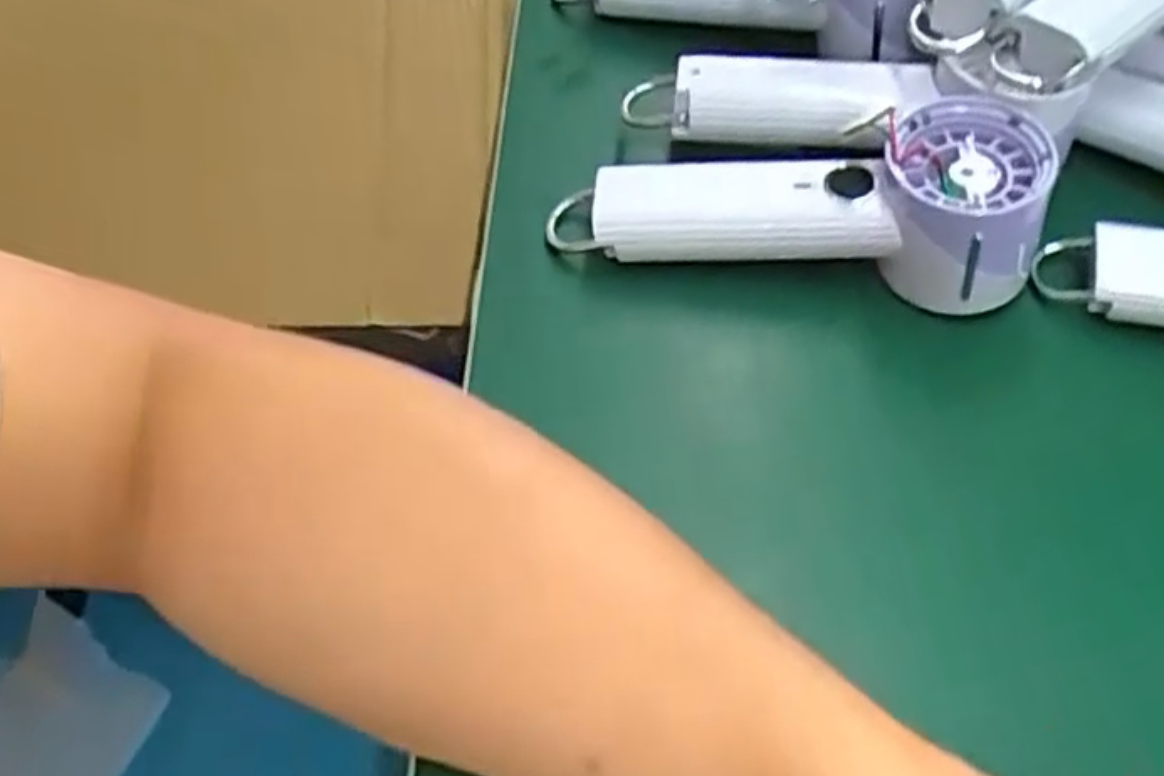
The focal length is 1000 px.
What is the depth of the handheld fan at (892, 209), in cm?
38.8
